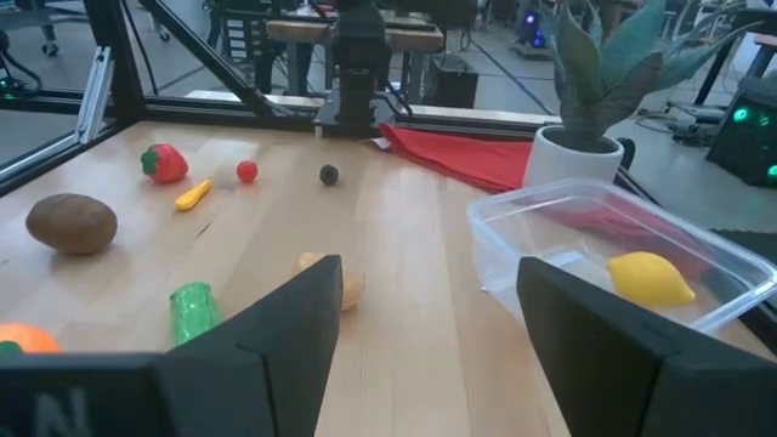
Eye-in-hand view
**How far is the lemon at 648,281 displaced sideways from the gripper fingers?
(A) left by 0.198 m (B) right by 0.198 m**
(B)

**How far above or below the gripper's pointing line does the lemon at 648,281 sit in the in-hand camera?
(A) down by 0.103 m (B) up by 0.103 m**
(A)

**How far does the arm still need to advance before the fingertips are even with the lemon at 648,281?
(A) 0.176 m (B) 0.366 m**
(A)

